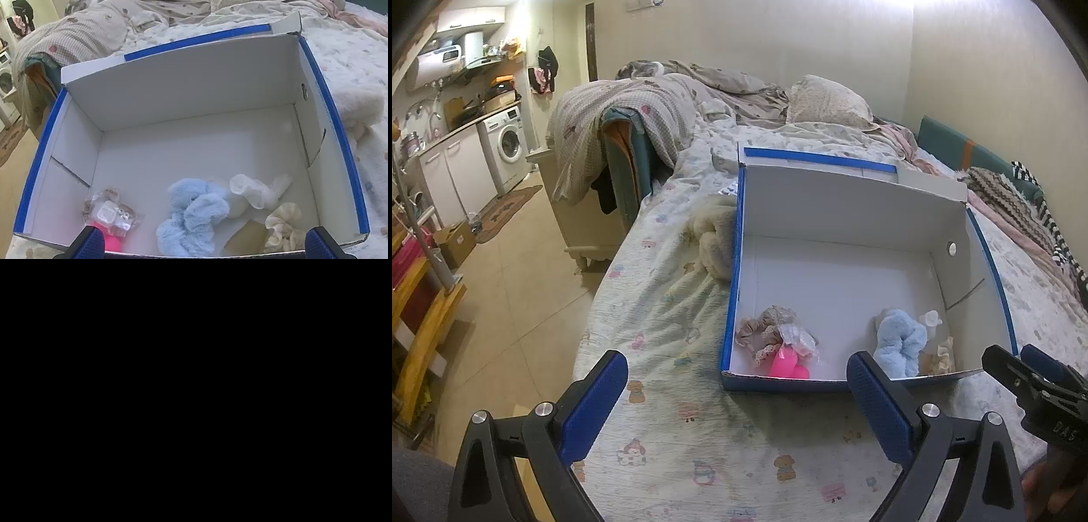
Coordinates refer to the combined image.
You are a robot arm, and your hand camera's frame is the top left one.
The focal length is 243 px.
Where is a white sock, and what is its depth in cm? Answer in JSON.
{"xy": [258, 188], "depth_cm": 24.6}
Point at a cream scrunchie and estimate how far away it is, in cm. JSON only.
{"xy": [283, 228], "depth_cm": 23.2}
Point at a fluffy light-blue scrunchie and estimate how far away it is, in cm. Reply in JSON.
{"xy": [195, 216], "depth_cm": 21.7}
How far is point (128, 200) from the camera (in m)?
0.321
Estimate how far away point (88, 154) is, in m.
0.354
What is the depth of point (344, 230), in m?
0.173
